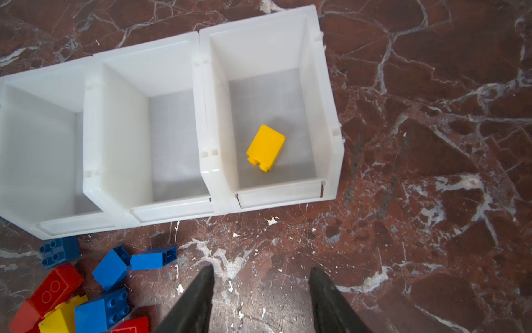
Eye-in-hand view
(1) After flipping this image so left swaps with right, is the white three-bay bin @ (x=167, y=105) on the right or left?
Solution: right
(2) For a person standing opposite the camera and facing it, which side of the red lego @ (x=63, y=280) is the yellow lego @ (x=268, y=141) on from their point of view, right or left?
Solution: left
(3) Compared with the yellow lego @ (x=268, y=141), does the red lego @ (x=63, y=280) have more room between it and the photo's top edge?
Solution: yes
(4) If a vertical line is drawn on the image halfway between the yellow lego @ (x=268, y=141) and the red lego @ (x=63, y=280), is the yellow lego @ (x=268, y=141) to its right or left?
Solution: right
